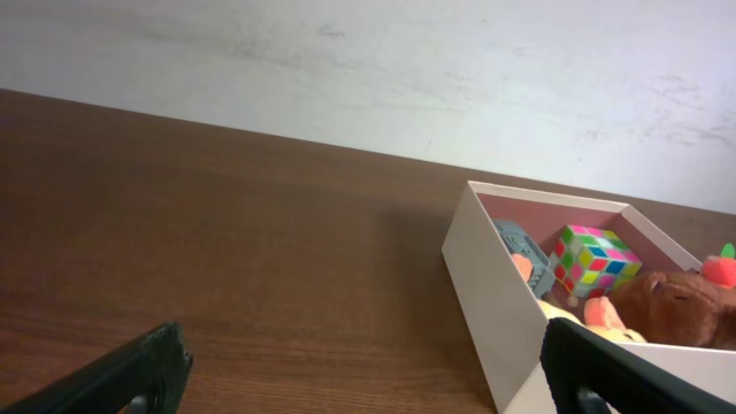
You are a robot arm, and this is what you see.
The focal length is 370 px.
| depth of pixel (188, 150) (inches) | 20.0 |
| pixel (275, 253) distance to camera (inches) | 14.5 |
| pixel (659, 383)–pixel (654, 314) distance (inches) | 10.9 |
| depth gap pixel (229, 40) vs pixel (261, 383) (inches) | 11.1 |
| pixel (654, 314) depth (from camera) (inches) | 10.9 |
